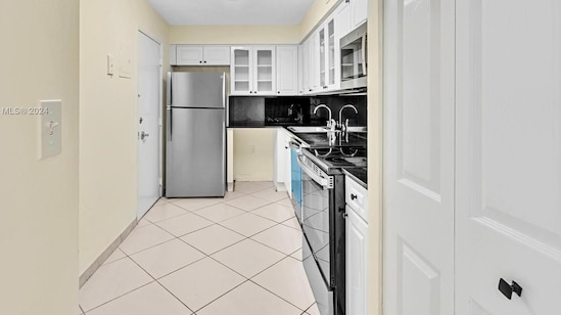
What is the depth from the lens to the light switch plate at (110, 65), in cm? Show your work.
Edge pixels: (110, 54), (110, 75)
Physical size parallel to the image plane ≈ 17.8 cm
Apparent size = 75 - 54 = 21 px
Focal length ≈ 320 px
Depth = focal length * physical size / apparent size = 320 * 17.8 / 21 = 271.2 cm
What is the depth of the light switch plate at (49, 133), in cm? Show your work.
Edge pixels: (49, 99), (49, 157)
Physical size parallel to the image plane ≈ 13.1 cm
Apparent size = 157 - 99 = 58 px
Depth = focal length * physical size / apparent size = 320 * 13.1 / 58 = 72.3 cm
